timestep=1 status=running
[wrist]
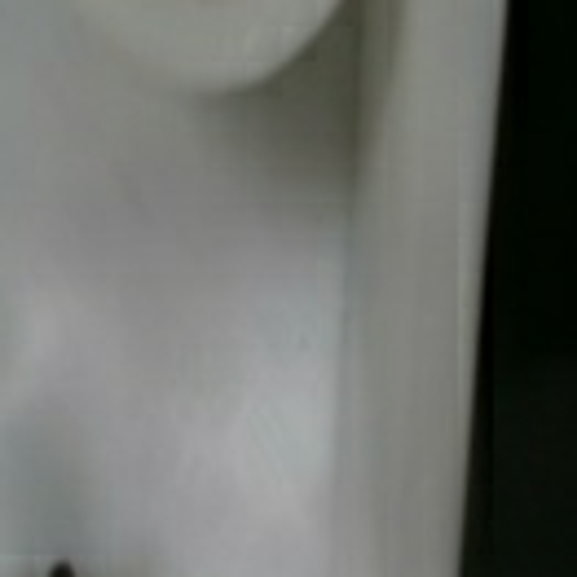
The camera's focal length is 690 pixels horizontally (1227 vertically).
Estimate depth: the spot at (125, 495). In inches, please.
4.2
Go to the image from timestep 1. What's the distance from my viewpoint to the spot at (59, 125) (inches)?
3.7
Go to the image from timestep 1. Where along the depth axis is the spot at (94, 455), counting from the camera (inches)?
4.1
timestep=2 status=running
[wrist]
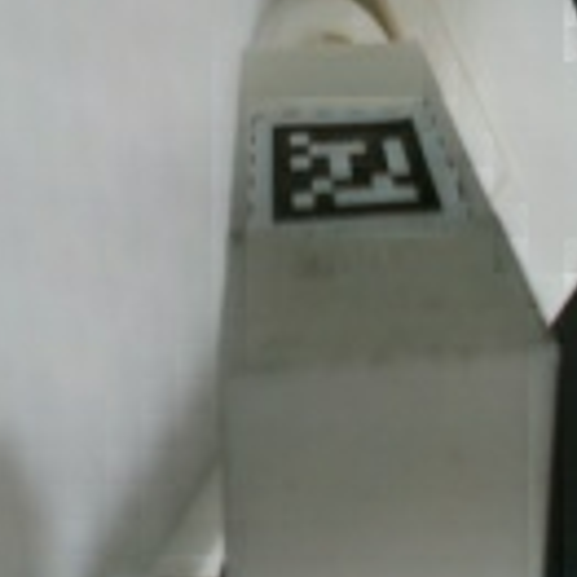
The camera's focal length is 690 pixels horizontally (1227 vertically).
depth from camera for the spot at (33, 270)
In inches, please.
6.2
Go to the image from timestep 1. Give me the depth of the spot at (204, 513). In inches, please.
4.3
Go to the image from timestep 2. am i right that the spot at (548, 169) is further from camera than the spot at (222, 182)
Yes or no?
No.
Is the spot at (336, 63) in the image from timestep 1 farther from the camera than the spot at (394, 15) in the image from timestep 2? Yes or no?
No.
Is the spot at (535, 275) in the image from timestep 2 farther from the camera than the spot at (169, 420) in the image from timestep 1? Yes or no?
Yes.
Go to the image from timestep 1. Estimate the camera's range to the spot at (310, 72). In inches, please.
3.8
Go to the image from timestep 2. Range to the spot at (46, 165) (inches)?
6.0
